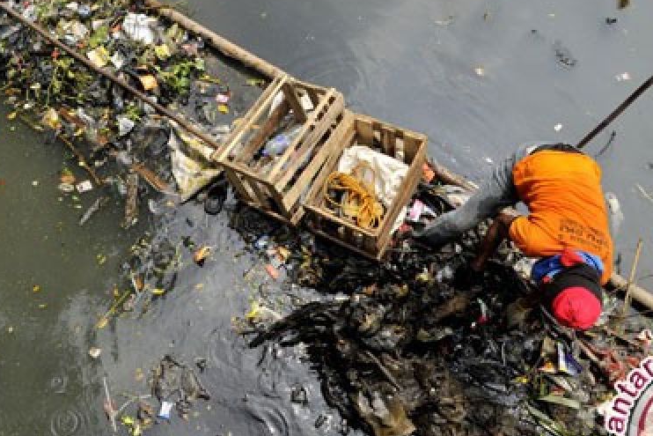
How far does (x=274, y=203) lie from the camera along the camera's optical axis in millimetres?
4851

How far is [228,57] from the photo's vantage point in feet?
19.0

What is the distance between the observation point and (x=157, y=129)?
542 centimetres

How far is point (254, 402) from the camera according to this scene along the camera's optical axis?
15.1 ft

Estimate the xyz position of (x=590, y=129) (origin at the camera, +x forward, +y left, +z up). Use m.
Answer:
(5.46, -2.21, 0.75)

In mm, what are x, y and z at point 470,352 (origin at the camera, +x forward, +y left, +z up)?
(4733, -1031, -968)

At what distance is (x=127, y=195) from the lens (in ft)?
17.3

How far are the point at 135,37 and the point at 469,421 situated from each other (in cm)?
426

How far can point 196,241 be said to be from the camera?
5082mm

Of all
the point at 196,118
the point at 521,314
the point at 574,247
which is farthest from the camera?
the point at 196,118

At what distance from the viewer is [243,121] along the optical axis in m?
4.62

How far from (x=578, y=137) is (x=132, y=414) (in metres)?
4.20

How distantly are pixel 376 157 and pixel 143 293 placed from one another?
2.11 metres

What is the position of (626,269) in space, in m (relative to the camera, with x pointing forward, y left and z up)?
(5.10, -2.30, -0.38)

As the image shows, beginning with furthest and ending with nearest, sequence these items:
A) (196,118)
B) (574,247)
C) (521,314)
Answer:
(196,118) → (521,314) → (574,247)

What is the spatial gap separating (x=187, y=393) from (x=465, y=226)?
7.68 feet

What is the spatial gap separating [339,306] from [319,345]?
0.32m

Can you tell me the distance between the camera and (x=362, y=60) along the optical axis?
19.1ft

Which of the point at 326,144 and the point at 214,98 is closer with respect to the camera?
the point at 326,144

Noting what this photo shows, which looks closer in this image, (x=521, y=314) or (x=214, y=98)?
(x=521, y=314)

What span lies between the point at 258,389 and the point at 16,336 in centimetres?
200

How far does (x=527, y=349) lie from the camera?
4.73 metres
